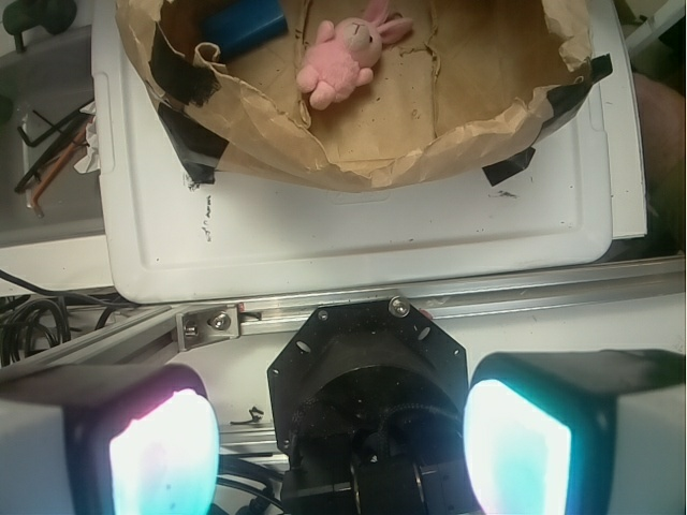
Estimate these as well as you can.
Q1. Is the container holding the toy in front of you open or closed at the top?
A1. Open

Q2. Find the distance between the aluminium rail near x=515, y=299 and the camera. (in cm) Round it. Tell me briefly.
A2. The aluminium rail near x=515, y=299 sits 28 centimetres from the camera.

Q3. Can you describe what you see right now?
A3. I see a pink plush bunny and a blue object inside a brown paper container with black tape on a white plastic surface, with metal rails, a black mount and my glowing gripper fingers in front.

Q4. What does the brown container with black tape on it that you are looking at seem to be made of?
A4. Brown paper

Q5. distance from camera to the point near x=354, y=230 (cm)? Round it. Use a full sentence.
A5. The point near x=354, y=230 has a depth from the camera of 28 centimetres.

Q6. Quick sanity check: the spot at pixel x=250, y=383 more than 40 centimetres out from the camera?
A6. No

